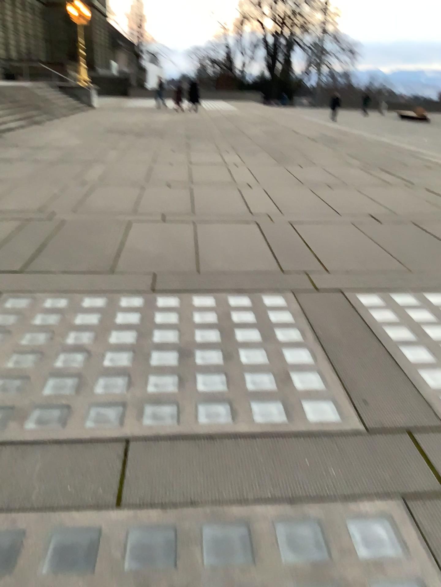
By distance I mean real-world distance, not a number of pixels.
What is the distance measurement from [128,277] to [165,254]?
63cm

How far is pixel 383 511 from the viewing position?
1.88 meters

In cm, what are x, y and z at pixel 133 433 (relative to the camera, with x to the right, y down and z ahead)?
(-39, 66, 220)

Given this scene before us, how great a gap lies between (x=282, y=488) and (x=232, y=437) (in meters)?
0.34

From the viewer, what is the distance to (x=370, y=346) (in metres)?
3.05

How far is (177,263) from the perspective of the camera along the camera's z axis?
4.29 m

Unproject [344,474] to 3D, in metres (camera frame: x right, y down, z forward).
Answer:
(0.52, 0.78, 2.04)

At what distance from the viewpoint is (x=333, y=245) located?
4.81m

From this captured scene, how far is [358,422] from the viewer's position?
92.6 inches

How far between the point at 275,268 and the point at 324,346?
1.38 metres

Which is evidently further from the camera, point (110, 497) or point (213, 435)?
point (213, 435)

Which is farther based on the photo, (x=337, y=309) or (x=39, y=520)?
(x=337, y=309)

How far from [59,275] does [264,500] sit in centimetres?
269

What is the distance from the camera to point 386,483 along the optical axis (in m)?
2.00

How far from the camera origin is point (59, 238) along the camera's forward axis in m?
4.80

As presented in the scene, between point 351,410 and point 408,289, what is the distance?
1.82 m

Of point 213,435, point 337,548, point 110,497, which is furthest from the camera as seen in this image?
point 213,435

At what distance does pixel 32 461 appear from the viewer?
2.07m

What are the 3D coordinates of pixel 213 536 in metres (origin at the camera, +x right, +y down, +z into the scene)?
(-0.02, 0.89, 1.74)

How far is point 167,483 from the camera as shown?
1961 mm

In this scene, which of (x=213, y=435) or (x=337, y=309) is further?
(x=337, y=309)

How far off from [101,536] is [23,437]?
2.23ft

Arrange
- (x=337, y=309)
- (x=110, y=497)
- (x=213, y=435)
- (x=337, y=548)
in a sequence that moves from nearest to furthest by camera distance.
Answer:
(x=337, y=548) < (x=110, y=497) < (x=213, y=435) < (x=337, y=309)
